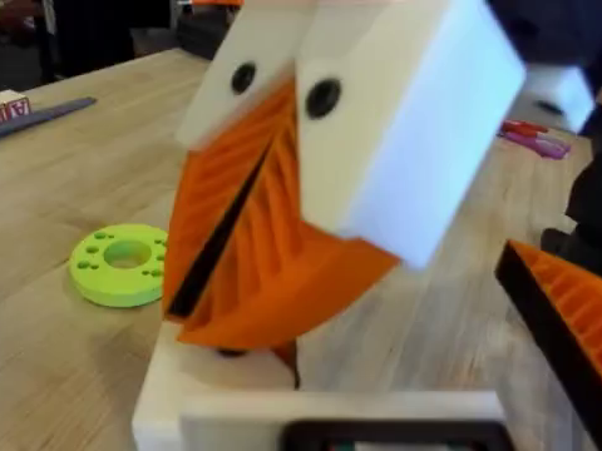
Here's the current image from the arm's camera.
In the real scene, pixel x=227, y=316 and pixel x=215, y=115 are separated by 7.4 cm, point to point.
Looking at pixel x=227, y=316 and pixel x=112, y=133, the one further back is pixel x=112, y=133.
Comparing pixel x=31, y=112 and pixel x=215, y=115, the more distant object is pixel x=31, y=112.
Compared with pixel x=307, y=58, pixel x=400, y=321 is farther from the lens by 26.1 cm.
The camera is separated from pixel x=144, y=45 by 236.2 cm.
